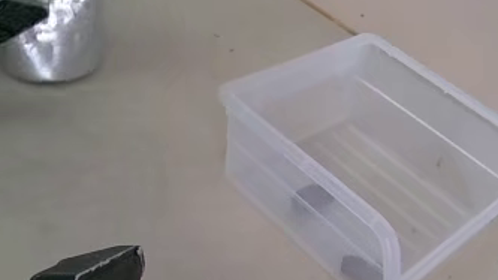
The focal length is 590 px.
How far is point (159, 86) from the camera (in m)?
0.315
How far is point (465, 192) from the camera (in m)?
0.291
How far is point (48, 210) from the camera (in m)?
0.241
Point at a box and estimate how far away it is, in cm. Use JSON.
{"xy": [298, 154], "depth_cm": 23.0}
